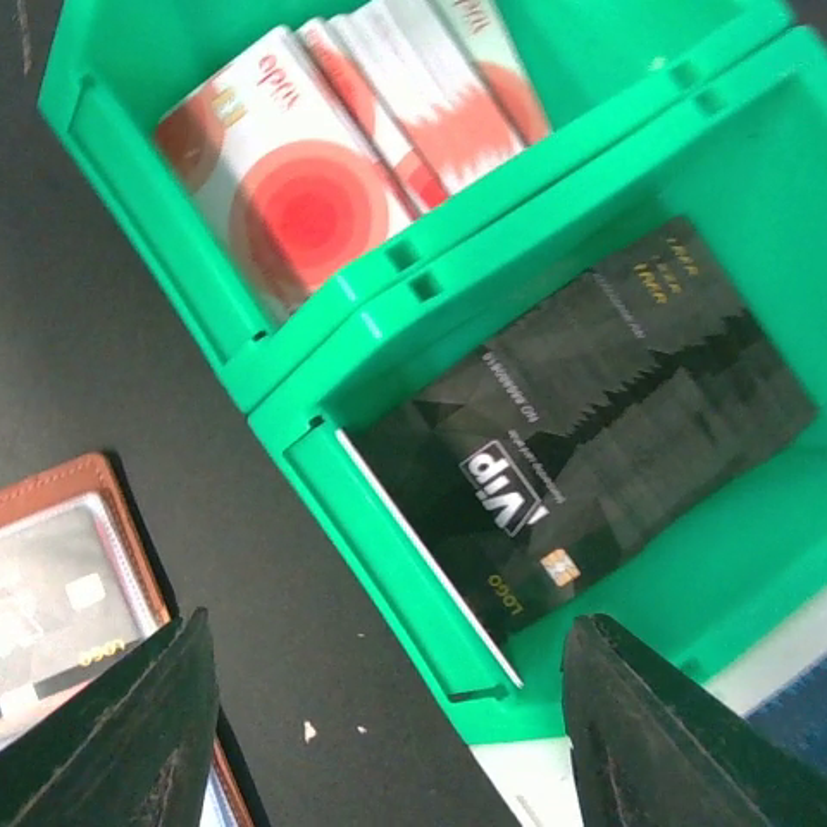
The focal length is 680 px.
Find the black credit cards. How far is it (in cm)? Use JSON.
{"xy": [602, 431], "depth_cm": 22.6}
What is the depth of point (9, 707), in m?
0.218
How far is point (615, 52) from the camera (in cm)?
21.9
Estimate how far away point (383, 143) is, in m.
0.230
